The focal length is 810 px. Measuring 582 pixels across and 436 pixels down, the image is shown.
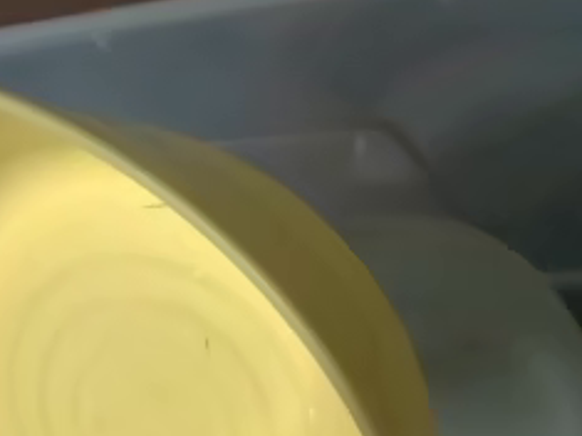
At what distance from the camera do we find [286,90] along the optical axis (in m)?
0.193

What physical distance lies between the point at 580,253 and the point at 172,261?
0.150 meters

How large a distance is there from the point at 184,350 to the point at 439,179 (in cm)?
10.1

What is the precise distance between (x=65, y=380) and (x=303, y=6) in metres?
0.084

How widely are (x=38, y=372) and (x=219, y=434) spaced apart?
0.117 ft

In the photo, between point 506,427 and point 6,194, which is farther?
point 506,427

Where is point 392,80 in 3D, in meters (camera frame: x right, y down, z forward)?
(0.023, -0.030, 0.179)

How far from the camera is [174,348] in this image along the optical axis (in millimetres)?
140

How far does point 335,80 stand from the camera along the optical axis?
18.4 centimetres

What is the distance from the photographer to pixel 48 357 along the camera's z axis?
15.0cm

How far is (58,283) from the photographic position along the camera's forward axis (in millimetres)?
146

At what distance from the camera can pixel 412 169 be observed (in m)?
0.214

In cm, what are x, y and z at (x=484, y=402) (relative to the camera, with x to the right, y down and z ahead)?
(4.2, 4.0, 17.0)

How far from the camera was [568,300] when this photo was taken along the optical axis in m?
0.245

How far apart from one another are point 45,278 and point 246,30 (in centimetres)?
6.6

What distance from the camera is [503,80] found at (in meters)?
0.170

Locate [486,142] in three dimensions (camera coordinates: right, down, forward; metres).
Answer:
(0.048, -0.019, 0.194)

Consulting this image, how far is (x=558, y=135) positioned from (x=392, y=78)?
1.65 inches

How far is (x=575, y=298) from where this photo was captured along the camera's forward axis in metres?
0.244
